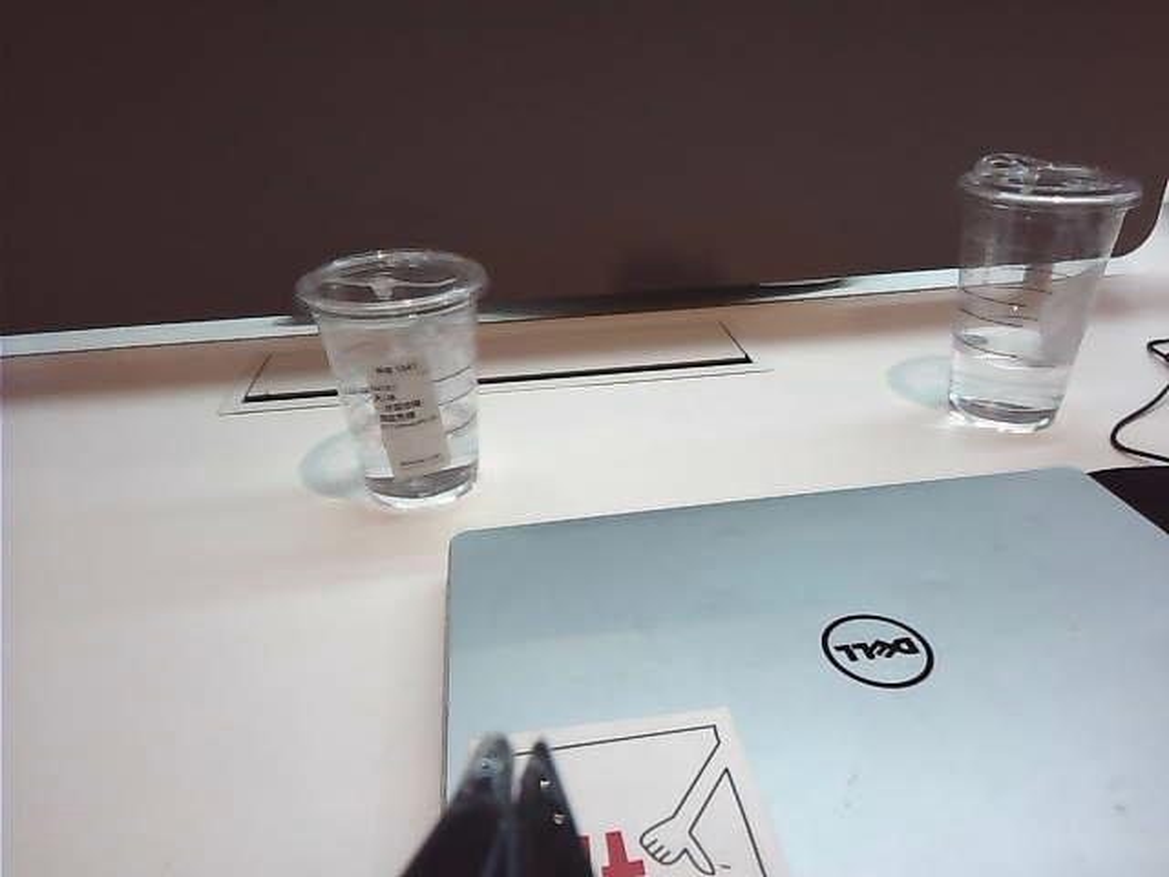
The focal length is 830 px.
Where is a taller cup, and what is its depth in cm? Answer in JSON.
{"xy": [391, 309], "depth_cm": 39.6}
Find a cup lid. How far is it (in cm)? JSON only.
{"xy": [1005, 178], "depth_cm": 47.4}
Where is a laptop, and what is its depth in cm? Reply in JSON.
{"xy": [936, 656], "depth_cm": 31.3}
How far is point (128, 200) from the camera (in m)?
0.634
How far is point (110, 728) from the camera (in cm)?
32.1
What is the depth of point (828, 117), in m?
0.674
